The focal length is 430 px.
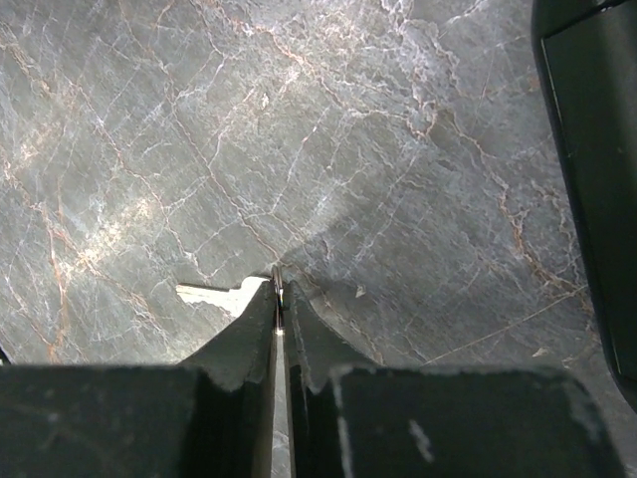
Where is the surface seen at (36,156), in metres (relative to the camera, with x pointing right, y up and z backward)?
(-0.133, 0.039, -0.192)

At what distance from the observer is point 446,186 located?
0.437 ft

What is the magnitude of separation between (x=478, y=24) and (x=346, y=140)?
0.05 metres

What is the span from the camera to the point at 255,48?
0.14 meters

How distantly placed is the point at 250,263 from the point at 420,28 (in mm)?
97

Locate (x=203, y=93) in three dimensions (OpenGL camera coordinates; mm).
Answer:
(-42, 53, -154)

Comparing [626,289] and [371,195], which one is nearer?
[626,289]

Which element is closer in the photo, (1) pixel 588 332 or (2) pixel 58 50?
(1) pixel 588 332

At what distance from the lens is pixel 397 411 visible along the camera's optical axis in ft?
0.11

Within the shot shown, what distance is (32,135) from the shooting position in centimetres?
18.9

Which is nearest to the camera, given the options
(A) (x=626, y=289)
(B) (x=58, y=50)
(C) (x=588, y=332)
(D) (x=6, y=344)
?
(A) (x=626, y=289)

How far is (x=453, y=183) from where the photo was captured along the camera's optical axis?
0.13m

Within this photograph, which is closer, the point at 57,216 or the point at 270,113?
the point at 270,113

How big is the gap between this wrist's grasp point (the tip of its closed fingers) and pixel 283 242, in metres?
0.02

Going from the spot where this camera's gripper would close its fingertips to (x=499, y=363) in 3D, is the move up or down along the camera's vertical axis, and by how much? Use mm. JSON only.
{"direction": "down", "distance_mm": 22}

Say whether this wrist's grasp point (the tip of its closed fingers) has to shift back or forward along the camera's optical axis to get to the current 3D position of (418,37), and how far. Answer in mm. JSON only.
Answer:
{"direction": "back", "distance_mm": 23}

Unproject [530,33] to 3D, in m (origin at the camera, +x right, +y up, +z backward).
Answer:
(0.055, 0.054, -0.117)

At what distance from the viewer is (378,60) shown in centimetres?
13.1

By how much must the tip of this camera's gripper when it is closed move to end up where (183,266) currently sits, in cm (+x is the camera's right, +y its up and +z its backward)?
(-4.3, 0.6, -2.7)

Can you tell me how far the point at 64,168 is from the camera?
7.36 inches

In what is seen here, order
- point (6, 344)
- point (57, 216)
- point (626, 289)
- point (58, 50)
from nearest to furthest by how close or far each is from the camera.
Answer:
point (626, 289) < point (58, 50) < point (57, 216) < point (6, 344)

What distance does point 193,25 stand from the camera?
14.9cm

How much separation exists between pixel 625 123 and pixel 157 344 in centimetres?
18.4

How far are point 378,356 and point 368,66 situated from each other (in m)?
0.10

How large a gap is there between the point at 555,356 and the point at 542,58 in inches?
3.34

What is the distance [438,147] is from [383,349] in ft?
0.23

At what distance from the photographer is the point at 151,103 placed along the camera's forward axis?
0.532 feet
